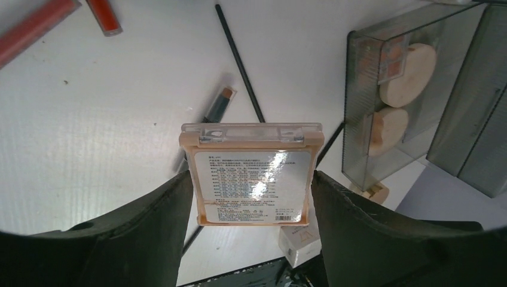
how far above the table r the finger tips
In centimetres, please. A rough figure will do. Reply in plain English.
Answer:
The tool tip's height over the table is 12 cm.
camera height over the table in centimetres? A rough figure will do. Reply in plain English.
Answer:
The camera is 22 cm above the table.
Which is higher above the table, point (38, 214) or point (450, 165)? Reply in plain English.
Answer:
The one that's higher is point (450, 165).
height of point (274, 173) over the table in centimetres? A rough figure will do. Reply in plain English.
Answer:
Point (274, 173) is 14 cm above the table.
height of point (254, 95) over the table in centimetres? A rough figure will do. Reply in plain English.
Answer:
Measured up from the table, point (254, 95) is at 0 cm.
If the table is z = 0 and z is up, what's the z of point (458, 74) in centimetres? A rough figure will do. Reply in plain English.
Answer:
Relative to the table, the height of point (458, 74) is 6 cm.
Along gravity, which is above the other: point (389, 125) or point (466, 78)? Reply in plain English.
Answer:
The one that's higher is point (466, 78).
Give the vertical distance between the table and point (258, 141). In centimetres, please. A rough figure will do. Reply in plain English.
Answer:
Point (258, 141) is 13 cm above the table.
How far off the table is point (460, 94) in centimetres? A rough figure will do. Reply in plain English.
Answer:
Measured up from the table, point (460, 94) is at 7 cm.
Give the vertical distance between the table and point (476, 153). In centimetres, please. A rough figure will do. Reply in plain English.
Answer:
Measured up from the table, point (476, 153) is at 12 cm.
